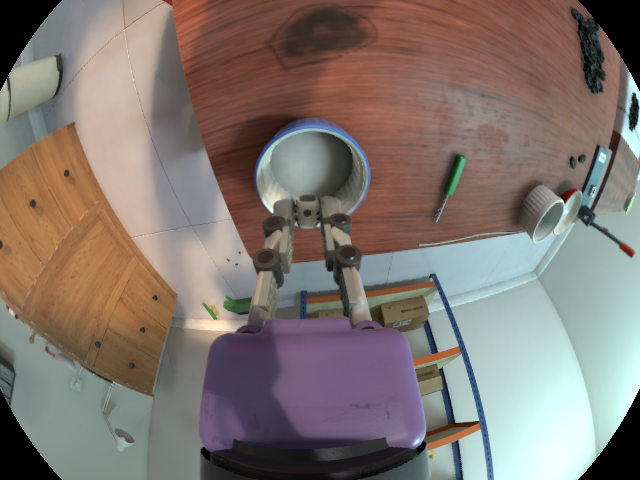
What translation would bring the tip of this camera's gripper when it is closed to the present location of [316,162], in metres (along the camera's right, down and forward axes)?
(0.005, -0.059, 0.055)

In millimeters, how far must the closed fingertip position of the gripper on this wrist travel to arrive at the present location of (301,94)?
112

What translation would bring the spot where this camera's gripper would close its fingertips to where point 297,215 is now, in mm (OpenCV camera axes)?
(-6, -4, 3)

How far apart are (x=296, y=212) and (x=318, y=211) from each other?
0.01 m

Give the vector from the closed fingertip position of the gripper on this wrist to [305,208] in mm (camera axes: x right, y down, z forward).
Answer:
(-1, -8, 0)

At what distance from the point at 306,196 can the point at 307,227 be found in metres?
0.02

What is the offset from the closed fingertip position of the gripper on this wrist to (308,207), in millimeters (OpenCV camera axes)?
(1, -9, 0)

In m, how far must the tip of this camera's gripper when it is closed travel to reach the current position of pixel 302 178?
0.08

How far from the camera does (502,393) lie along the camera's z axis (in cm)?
82.5

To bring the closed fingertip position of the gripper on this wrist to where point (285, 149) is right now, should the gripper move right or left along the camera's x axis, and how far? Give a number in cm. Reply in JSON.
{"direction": "left", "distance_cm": 2.3}

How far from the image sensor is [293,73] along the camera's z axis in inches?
5.31

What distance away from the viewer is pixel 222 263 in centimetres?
110.7

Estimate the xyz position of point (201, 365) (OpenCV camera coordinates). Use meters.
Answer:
(-0.938, 0.993, 1.294)

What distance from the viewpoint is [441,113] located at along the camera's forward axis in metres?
0.16

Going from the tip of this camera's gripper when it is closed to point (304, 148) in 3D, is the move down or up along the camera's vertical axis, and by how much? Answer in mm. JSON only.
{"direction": "up", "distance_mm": 69}

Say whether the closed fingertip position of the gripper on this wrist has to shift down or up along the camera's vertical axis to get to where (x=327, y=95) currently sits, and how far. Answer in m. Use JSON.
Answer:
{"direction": "up", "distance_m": 0.110}

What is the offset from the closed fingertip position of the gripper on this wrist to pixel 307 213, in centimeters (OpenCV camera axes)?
(-0.1, -0.6, 1.2)

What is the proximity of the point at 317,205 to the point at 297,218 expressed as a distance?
16 millimetres

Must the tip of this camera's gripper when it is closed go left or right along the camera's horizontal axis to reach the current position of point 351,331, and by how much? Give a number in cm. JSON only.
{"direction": "right", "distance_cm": 1.7}

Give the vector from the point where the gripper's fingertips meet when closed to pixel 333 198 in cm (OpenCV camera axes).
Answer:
(1.6, -1.5, 0.2)
